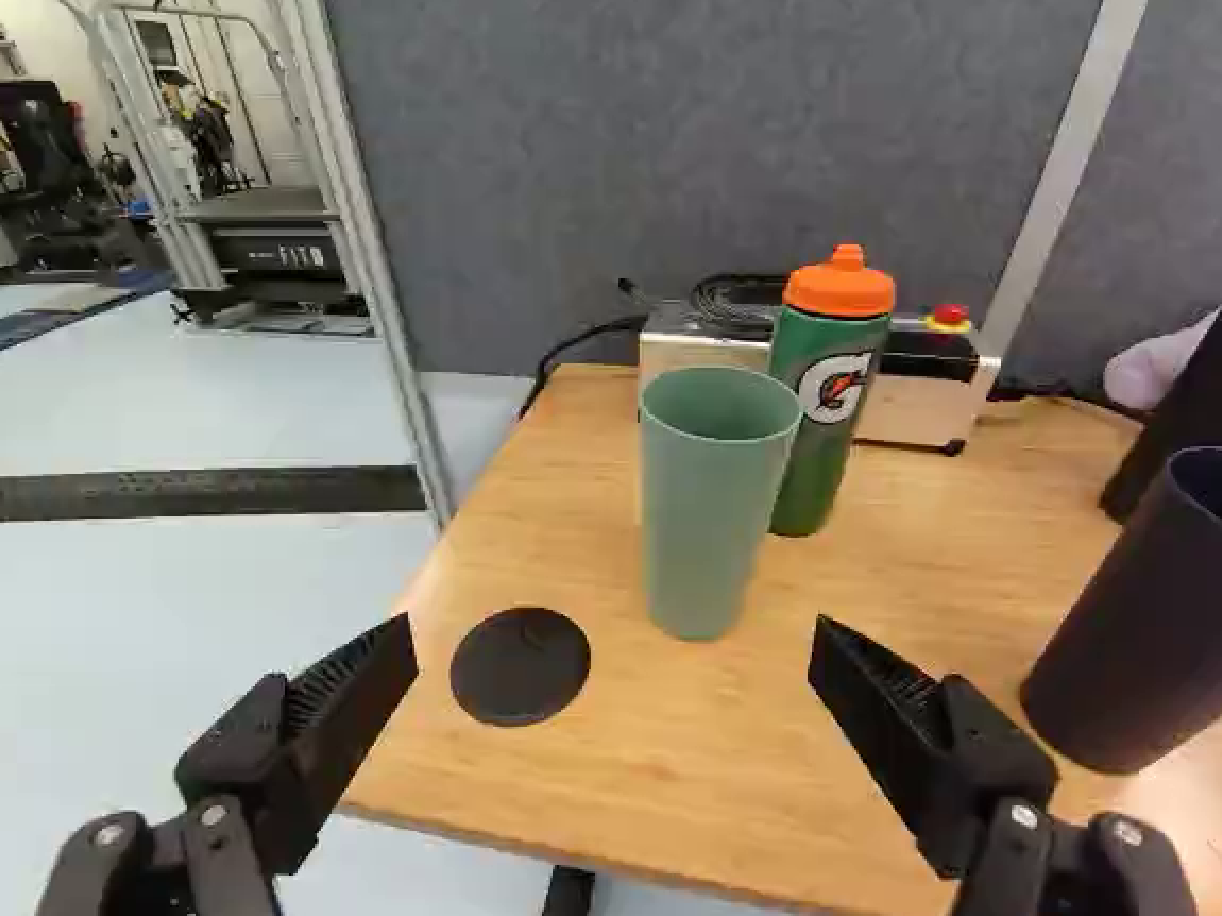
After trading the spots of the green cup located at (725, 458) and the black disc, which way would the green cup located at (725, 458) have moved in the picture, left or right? left
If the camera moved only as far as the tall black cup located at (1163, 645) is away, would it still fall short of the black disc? yes
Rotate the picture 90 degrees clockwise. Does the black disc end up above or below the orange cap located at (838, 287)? above
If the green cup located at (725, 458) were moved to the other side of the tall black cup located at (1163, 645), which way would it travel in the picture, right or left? right
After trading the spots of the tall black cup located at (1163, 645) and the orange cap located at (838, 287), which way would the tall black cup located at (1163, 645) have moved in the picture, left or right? left
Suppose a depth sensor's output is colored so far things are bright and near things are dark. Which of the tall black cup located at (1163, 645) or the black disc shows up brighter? the black disc
